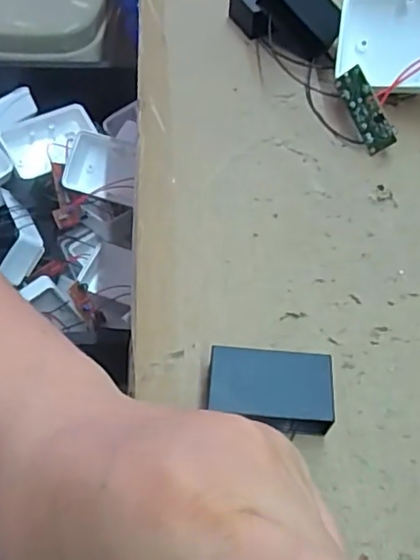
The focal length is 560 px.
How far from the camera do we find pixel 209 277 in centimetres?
26.1

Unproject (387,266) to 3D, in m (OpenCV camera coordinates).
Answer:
(0.084, -0.006, 0.269)

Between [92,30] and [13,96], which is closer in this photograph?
[13,96]

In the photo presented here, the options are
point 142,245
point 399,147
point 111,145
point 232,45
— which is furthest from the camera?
point 111,145

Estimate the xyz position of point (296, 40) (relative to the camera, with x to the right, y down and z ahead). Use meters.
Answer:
(0.052, -0.143, 0.350)

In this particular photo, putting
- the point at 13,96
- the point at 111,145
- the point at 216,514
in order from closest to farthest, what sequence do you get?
the point at 216,514 → the point at 111,145 → the point at 13,96

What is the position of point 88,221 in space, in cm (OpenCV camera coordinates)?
(-11.4, -5.5, 53.4)

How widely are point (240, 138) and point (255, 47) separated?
8.2cm

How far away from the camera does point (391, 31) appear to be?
331 mm

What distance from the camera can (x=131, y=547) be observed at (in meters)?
0.095

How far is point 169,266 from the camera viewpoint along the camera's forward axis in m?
0.263

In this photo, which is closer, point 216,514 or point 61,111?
point 216,514

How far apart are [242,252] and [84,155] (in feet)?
1.056

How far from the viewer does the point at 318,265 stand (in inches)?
10.51

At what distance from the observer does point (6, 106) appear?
62.7 centimetres

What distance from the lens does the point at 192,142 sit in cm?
30.8

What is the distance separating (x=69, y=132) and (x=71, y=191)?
0.091 m

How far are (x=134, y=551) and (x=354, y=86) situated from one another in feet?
0.882

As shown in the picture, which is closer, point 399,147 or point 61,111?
point 399,147

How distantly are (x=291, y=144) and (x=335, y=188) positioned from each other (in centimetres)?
3.8

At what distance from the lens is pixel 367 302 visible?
0.845 ft

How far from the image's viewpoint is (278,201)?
28.8 centimetres

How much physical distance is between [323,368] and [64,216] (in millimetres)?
343
